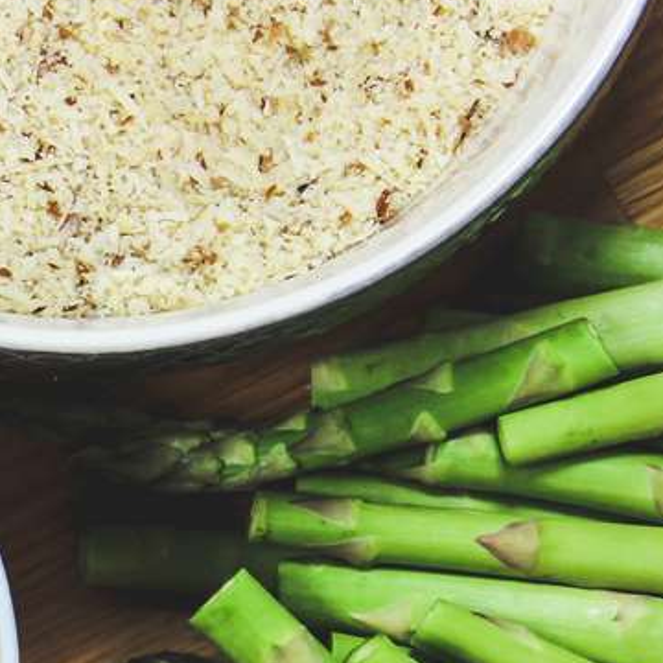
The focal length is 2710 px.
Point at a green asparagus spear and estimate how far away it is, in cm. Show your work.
Location: (367, 420)
Opposite edges: (94, 472), (606, 358)
Size in pixels = sqrt((606 - 94)^2 + (472 - 358)^2) = 525 px
Real size: about 9.1 cm
Depth = focal length * real size / size in pixels = 2710 * 9.1 / 525 = 47.0 cm
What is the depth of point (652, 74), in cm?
48.2
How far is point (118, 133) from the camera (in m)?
0.451
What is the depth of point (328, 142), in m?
0.451
